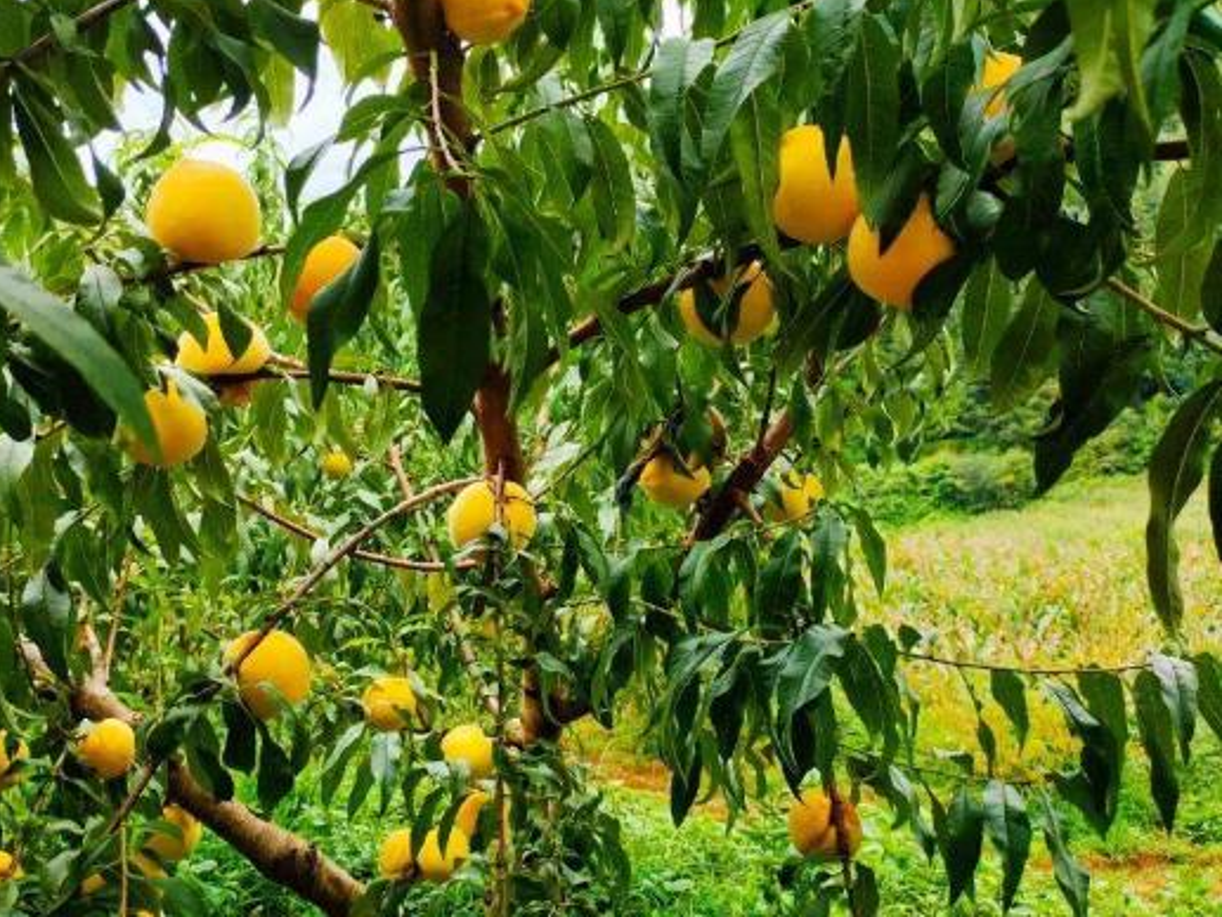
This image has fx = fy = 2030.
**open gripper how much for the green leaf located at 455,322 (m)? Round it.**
I'd say 0.04 m.

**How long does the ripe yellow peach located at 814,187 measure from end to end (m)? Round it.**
It comes to about 0.08 m.

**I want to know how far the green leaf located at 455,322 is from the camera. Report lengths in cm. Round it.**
I'd say 114 cm.

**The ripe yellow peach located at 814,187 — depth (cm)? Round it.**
Estimated at 129 cm.

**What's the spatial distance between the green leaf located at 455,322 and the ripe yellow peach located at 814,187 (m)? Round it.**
About 0.29 m, straight-line.

